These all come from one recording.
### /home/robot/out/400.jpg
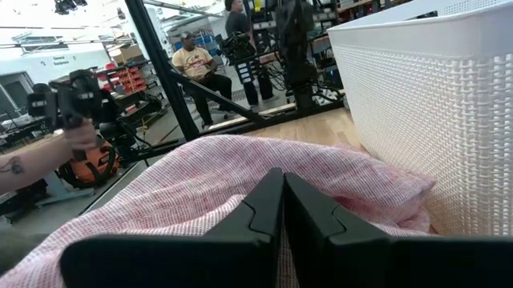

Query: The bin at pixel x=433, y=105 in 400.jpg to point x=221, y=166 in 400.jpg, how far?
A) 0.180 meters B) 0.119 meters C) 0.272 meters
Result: A)
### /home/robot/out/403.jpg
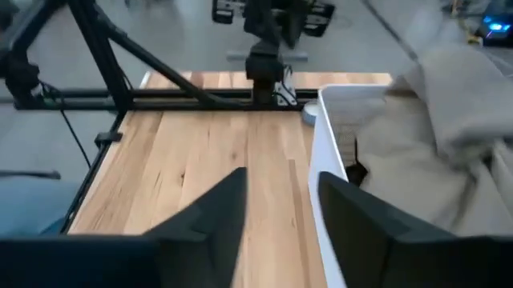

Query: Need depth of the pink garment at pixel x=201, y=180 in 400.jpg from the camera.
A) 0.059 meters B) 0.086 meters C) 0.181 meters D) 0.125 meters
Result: D)
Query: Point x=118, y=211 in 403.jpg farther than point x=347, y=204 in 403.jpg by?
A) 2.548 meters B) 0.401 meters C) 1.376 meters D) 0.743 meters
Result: B)
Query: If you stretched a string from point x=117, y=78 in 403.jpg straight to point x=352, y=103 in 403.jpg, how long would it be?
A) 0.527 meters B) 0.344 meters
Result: A)
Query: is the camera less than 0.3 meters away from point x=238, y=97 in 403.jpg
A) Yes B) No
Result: B)
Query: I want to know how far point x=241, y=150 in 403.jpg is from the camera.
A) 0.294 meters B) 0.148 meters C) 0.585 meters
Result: C)
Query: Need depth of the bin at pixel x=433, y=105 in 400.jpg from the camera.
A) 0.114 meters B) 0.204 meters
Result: B)
